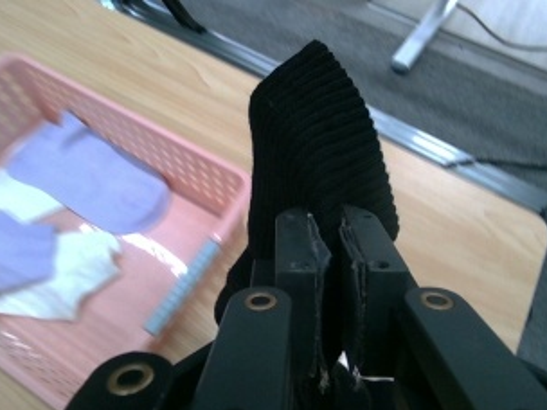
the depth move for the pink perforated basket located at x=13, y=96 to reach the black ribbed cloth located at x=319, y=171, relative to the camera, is closer
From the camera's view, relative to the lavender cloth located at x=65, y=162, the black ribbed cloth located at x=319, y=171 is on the right.
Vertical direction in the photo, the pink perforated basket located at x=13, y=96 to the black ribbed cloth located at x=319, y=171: down.
